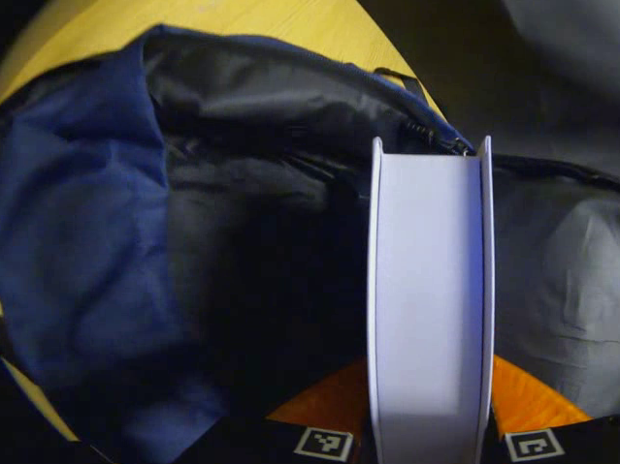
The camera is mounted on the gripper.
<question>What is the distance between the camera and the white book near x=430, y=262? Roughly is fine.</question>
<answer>roughly 4 inches</answer>
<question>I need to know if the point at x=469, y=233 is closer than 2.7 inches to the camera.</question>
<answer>no</answer>
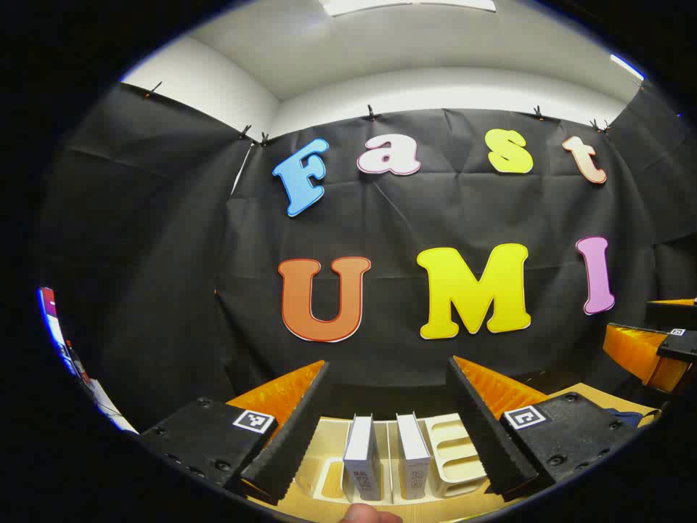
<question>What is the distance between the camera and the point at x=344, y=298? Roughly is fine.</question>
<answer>roughly 26 inches</answer>
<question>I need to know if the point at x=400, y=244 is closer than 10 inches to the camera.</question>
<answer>no</answer>
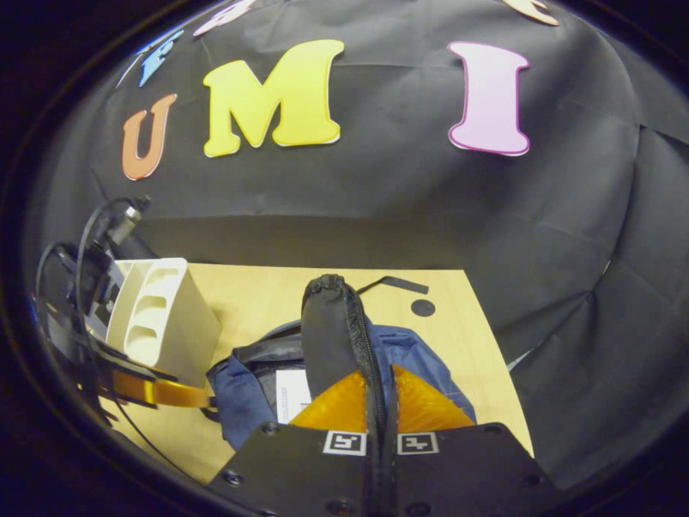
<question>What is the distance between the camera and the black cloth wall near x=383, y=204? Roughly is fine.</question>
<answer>roughly 21 inches</answer>
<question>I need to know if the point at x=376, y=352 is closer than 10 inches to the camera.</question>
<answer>yes</answer>
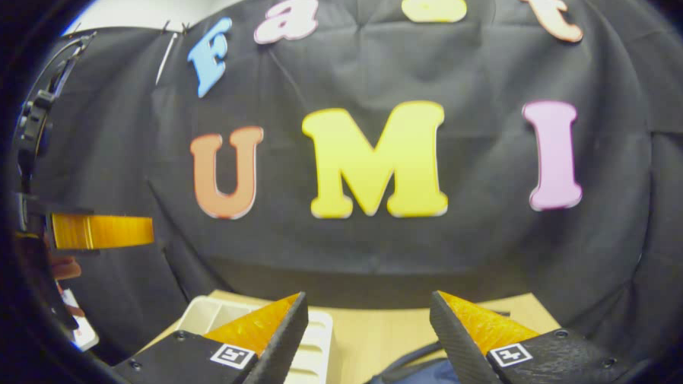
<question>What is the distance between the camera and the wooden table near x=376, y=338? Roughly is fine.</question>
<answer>roughly 22 inches</answer>
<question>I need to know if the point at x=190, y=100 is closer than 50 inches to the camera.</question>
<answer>yes</answer>
